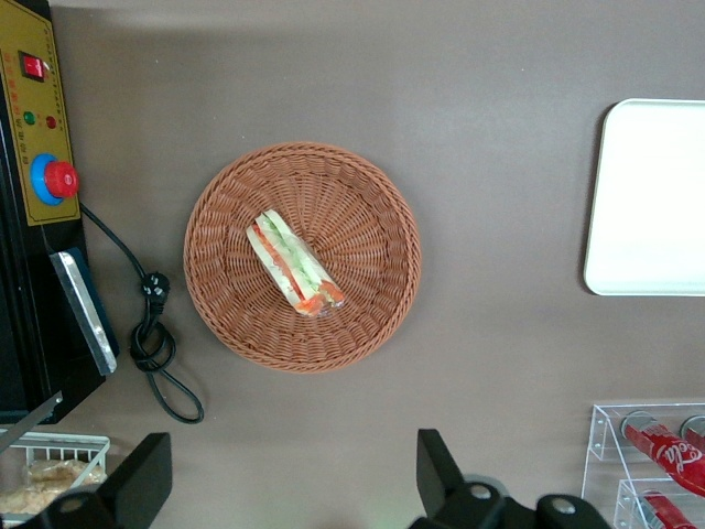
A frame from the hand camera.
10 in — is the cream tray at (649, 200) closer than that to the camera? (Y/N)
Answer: N
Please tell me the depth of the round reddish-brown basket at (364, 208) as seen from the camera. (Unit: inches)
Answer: 22.3
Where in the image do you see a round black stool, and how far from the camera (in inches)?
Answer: no round black stool visible
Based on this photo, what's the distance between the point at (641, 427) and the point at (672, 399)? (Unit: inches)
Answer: 2.7
